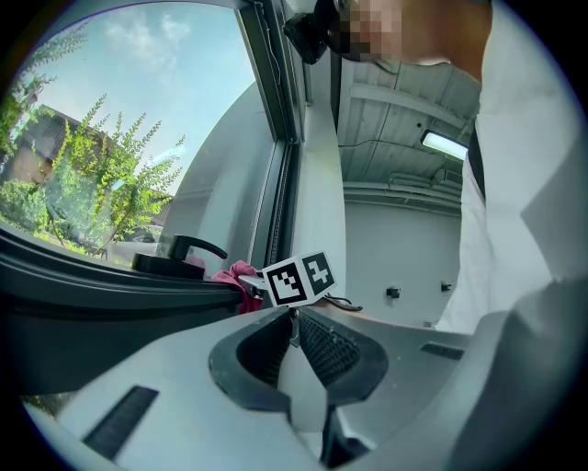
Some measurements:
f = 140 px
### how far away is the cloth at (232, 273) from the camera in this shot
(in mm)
300

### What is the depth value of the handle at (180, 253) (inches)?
6.6

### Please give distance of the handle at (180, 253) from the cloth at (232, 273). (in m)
0.148

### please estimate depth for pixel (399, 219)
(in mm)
2116

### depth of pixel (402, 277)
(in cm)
185.0

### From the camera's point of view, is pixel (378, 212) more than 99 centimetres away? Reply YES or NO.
YES

